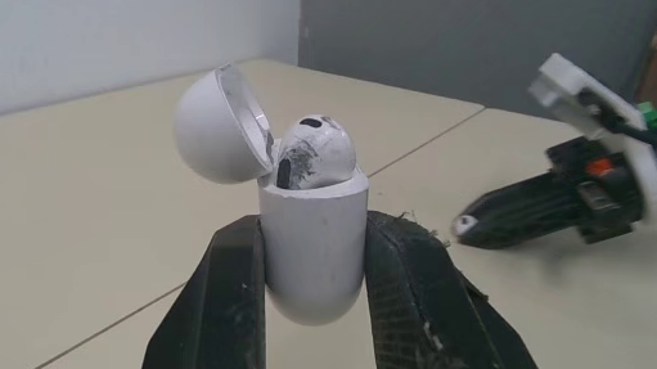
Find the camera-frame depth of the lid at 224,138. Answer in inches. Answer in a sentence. The camera is separated from the lid at 224,138 by 3.2 inches.
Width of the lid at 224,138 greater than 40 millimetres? no
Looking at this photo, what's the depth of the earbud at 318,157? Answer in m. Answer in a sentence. Looking through the camera, the earbud at 318,157 is about 0.085 metres away.
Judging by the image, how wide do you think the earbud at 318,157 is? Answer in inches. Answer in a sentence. The real-world width of the earbud at 318,157 is close to 0.5 inches.
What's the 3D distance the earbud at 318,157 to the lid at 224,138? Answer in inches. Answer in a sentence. A string stretched from the earbud at 318,157 to the lid at 224,138 would measure 0.6 inches.
